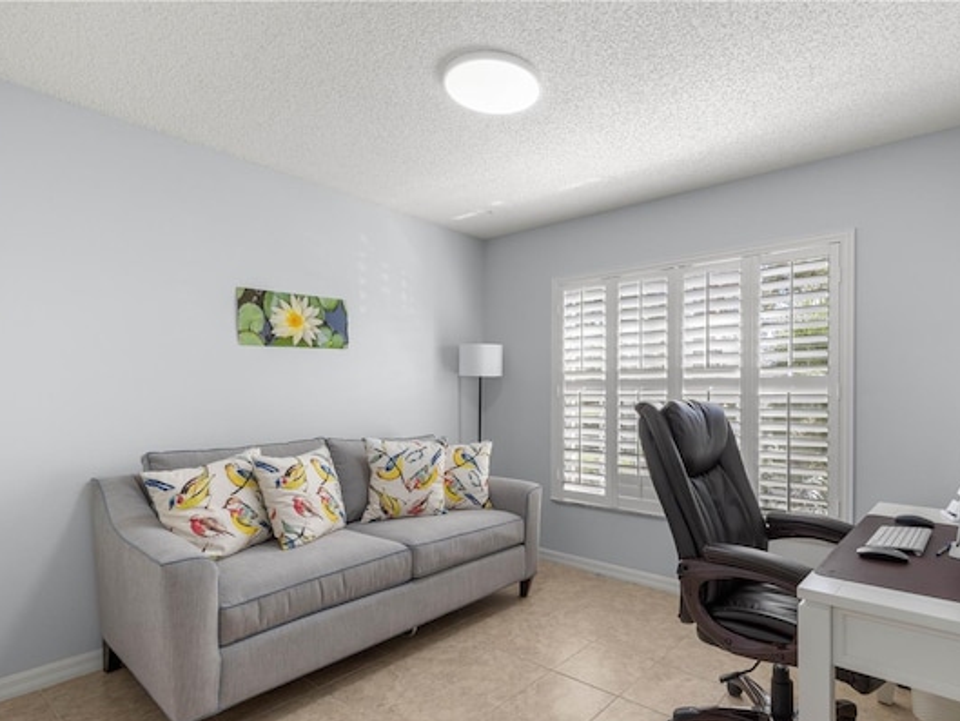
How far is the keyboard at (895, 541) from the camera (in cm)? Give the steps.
Edge pixels: (873, 533), (927, 542)
Real size ≈ 17.3 cm
Apparent size = √((927 − 873)² + (542 − 533)²) = 55 px
Focal length ≈ 610 px
Depth = focal length × real size ÷ apparent size = 610 × 17.3 ÷ 55 = 191.9 cm
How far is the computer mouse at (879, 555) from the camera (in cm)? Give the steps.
Edge pixels: (856, 550), (909, 557)
Real size ≈ 15.3 cm
Apparent size = √((909 − 856)² + (557 − 550)²) = 53 px
Depth = focal length × real size ÷ apparent size = 610 × 15.3 ÷ 53 = 176.1 cm
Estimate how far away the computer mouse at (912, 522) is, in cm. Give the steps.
Edge pixels: (894, 519), (934, 523)
Real size ≈ 14.5 cm
Apparent size = √((934 − 894)² + (523 − 519)²) = 40 px
Depth = focal length × real size ÷ apparent size = 610 × 14.5 ÷ 40 = 221.1 cm
